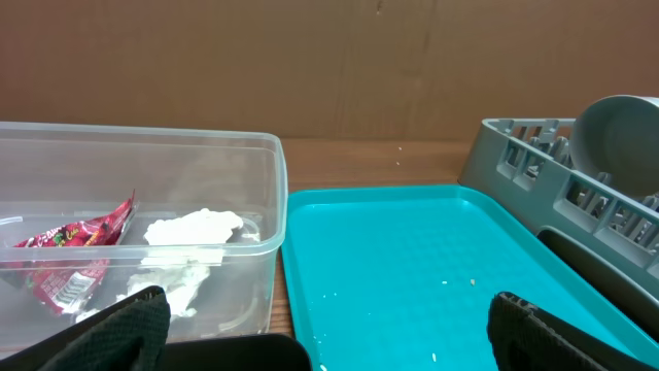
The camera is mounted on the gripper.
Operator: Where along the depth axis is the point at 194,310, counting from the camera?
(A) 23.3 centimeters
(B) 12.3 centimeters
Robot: A
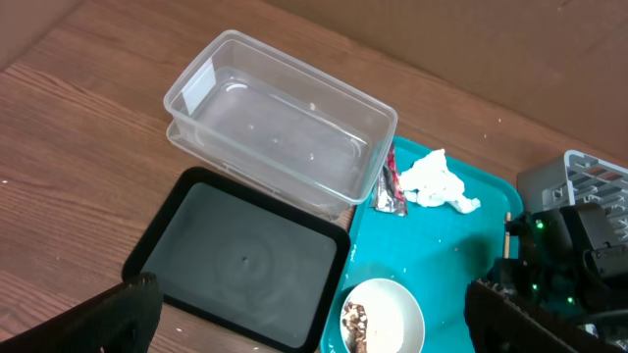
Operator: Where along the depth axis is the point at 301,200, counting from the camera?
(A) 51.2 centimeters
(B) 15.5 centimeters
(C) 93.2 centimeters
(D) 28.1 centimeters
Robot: A
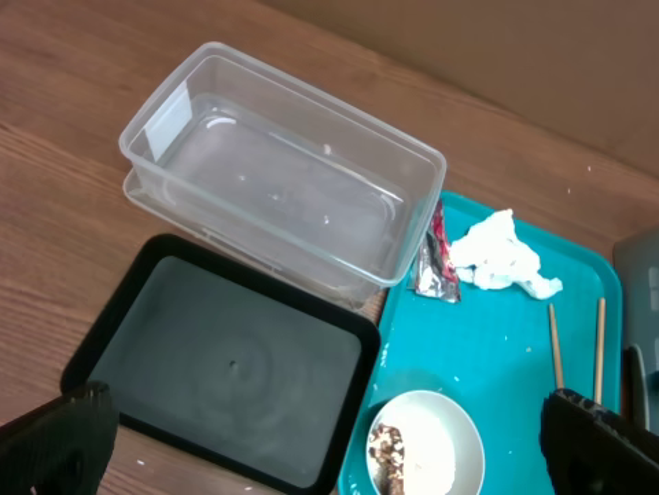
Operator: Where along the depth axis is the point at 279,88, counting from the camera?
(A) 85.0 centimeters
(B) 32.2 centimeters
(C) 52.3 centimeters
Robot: C
